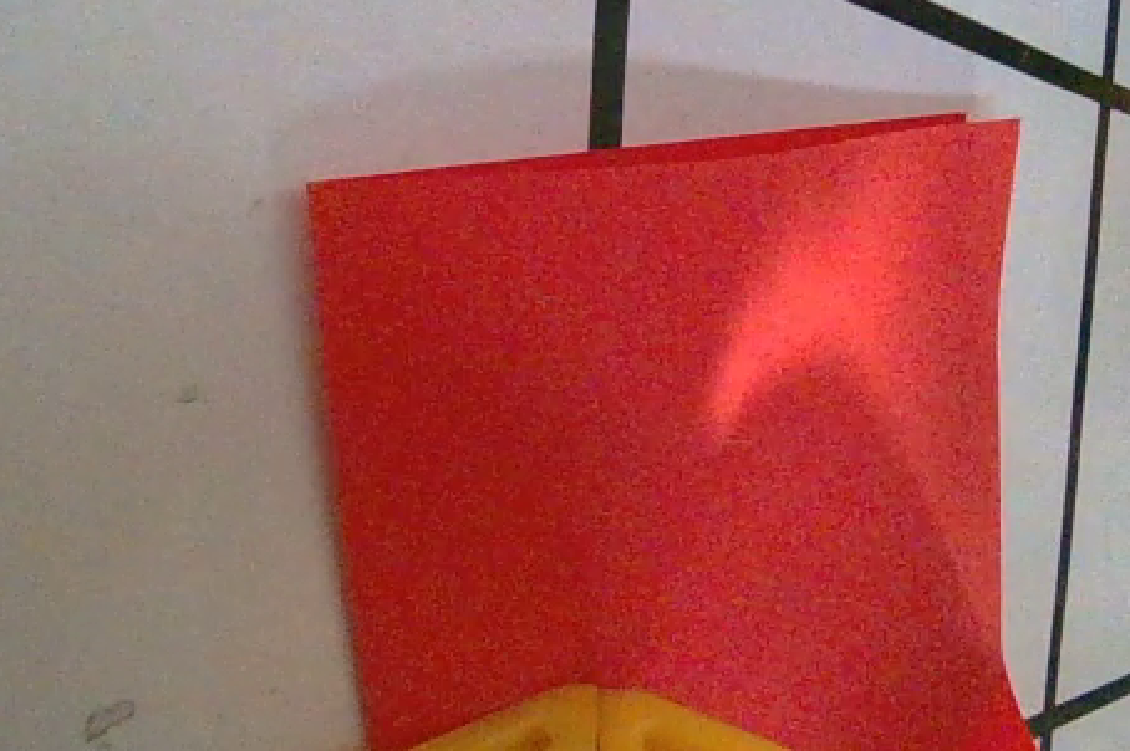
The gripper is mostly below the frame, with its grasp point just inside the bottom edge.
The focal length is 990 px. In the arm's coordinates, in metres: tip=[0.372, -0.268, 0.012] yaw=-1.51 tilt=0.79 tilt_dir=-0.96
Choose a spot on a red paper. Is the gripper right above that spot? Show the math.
Red paper: at (663, 399)
Spot straight below the gripper: (579, 730)
Gap right in the picture ≈ 0.007 m
Gap up in the picture ≈ 0.033 m
Picture right, in the arm's axes = (cos(yaw), sin(yaw)) = (cos(-1.51), sin(-1.51)) = (0.061, -0.998)
Picture up, in the arm's axes = (-sin(yaw), cos(yaw)) = (0.998, 0.061)
Move = gap right * picture right + gap up * picture up = 0.007 * (0.061, -0.998) + 0.033 * (0.998, 0.061) = (0.033, -0.005) m
Target = tip + move = (0.372, -0.268) + (0.033, -0.005) = (0.405, -0.273) m
Length of the move = sqrt(0.033^2 + (-0.005)^2) = 0.033 m
Lined up (within 0.02 m)? 0.033 >= 0.02, so no
